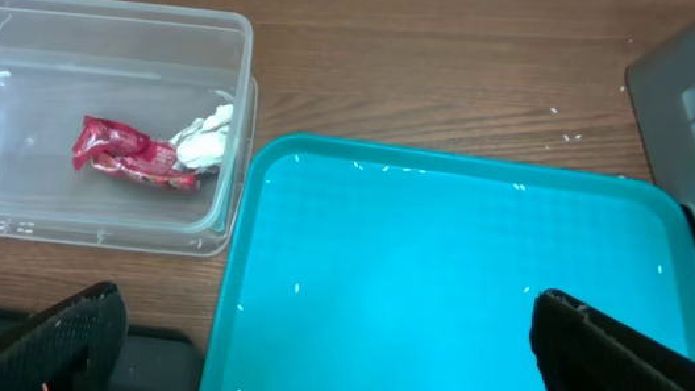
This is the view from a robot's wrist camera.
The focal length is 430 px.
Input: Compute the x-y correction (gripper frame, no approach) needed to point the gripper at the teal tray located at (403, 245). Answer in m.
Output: right: 0.067 / down: 0.173
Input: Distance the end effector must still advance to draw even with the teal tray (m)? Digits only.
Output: 0.243
